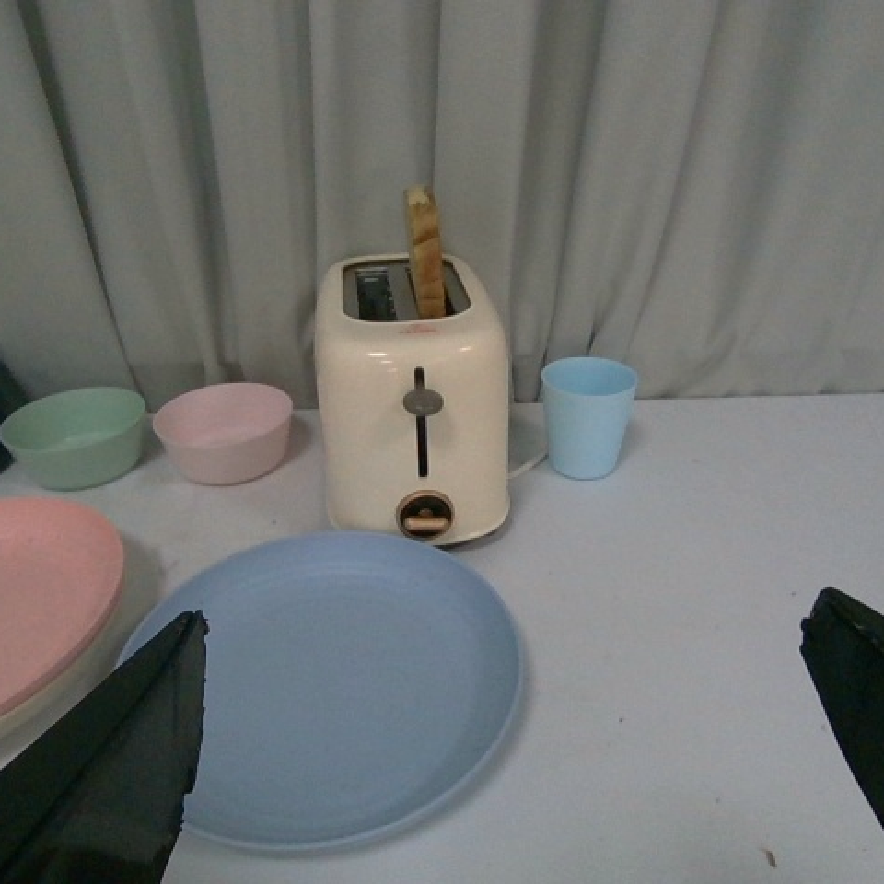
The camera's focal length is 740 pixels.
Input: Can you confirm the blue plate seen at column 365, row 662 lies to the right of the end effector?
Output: no
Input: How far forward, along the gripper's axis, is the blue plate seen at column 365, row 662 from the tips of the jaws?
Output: 23.9 cm
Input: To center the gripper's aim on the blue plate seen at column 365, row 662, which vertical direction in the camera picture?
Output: down
